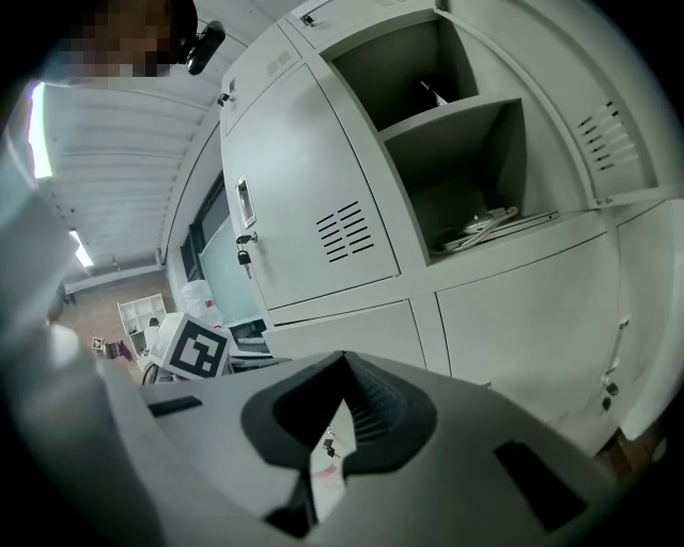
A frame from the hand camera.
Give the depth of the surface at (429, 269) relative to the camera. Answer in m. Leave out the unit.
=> 0.166
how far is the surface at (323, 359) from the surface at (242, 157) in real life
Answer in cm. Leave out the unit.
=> 39.8
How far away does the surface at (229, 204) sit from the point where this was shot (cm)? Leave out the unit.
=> 30.2
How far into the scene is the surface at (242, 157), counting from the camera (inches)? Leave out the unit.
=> 10.3
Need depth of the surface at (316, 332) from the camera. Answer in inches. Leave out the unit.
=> 10.0
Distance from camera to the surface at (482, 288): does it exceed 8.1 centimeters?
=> yep
